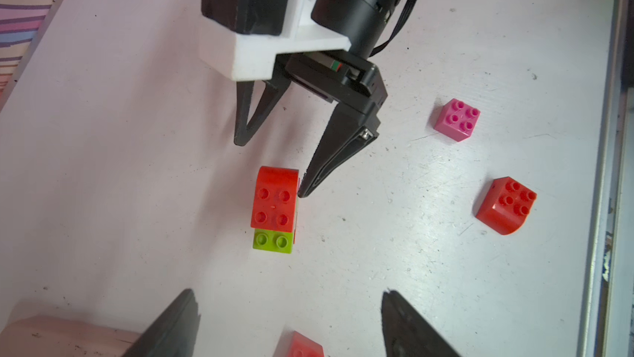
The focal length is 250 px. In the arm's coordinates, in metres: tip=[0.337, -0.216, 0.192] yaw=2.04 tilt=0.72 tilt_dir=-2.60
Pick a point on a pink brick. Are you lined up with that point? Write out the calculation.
Pink brick: pixel (459, 116)
Spot straight below the gripper: (295, 256)
Error right in the image ≈ 0.180 m
Error up in the image ≈ 0.139 m
Image right, in the arm's axes = (cos(yaw), sin(yaw)) = (cos(2.04), sin(2.04)) = (-0.452, 0.892)
Image up, in the arm's axes = (-sin(yaw), cos(yaw)) = (-0.892, -0.452)
Move = error right · image right + error up · image up = 0.180 · (-0.452, 0.892) + 0.139 · (-0.892, -0.452) = (-0.205, 0.098) m
Goal = tip + move = (0.337, -0.216) + (-0.205, 0.098) = (0.132, -0.118) m
Distance to move = √((-0.205)² + 0.098²) = 0.227 m
Lined up (within 0.02 m)? 0.227 ≥ 0.02, so no
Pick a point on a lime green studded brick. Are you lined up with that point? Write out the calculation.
Lime green studded brick: pixel (269, 240)
Spot straight below the gripper: (295, 256)
Error right in the image ≈ -0.019 m
Error up in the image ≈ 0.018 m
Image right, in the arm's axes = (cos(yaw), sin(yaw)) = (cos(2.04), sin(2.04)) = (-0.452, 0.892)
Image up, in the arm's axes = (-sin(yaw), cos(yaw)) = (-0.892, -0.452)
Move = error right · image right + error up · image up = -0.019 · (-0.452, 0.892) + 0.018 · (-0.892, -0.452) = (-0.007, -0.025) m
Goal = tip + move = (0.337, -0.216) + (-0.007, -0.025) = (0.330, -0.241) m
Distance to move = √((-0.007)² + (-0.025)²) = 0.026 m
Lined up (within 0.02 m)? 0.026 ≥ 0.02, so no
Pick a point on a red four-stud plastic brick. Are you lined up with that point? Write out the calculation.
Red four-stud plastic brick: pixel (506, 207)
Spot straight below the gripper: (295, 256)
Error right in the image ≈ 0.213 m
Error up in the image ≈ 0.046 m
Image right, in the arm's axes = (cos(yaw), sin(yaw)) = (cos(2.04), sin(2.04)) = (-0.452, 0.892)
Image up, in the arm's axes = (-sin(yaw), cos(yaw)) = (-0.892, -0.452)
Move = error right · image right + error up · image up = 0.213 · (-0.452, 0.892) + 0.046 · (-0.892, -0.452) = (-0.137, 0.169) m
Goal = tip + move = (0.337, -0.216) + (-0.137, 0.169) = (0.200, -0.047) m
Distance to move = √((-0.137)² + 0.169²) = 0.218 m
Lined up (within 0.02 m)? 0.218 ≥ 0.02, so no
